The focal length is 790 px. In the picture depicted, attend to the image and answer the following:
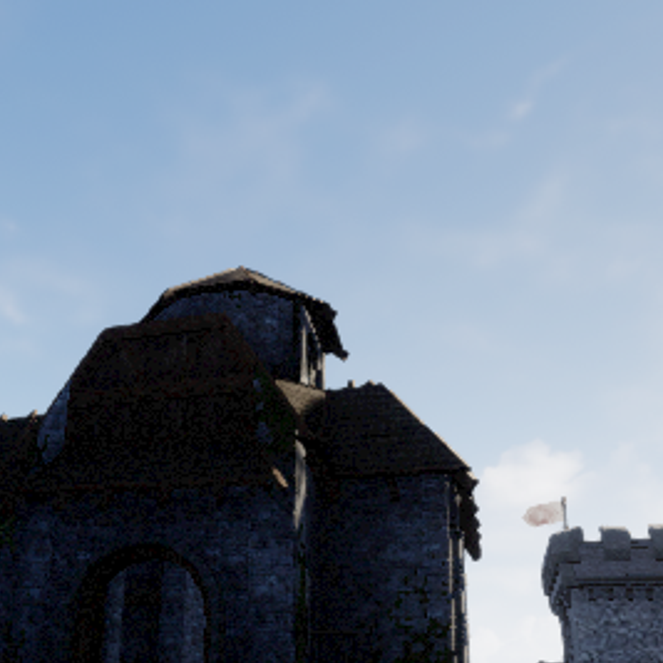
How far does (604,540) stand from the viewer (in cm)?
4722

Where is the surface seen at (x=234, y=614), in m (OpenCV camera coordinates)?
(-1.90, 5.61, 14.77)

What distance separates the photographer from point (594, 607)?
46390 mm

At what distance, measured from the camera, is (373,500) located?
18.5 m

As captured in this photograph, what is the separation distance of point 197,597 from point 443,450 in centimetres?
1137

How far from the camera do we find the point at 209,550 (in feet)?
50.9

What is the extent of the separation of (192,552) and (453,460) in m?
6.39

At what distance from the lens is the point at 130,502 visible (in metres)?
16.3

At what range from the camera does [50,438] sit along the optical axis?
17433mm

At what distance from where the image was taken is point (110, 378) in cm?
1800

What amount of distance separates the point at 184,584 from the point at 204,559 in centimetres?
911

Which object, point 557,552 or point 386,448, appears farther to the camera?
point 557,552

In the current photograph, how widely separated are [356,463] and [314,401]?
2915 mm

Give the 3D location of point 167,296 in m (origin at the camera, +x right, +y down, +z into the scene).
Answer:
(-4.66, -0.79, 22.28)

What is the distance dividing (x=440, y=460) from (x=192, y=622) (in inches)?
446

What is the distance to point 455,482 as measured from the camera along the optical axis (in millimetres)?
18928

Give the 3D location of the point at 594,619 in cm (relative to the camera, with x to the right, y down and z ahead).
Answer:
(1489, 1689, 4605)

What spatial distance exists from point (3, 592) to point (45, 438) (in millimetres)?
4875

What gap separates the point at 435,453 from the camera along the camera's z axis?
733 inches
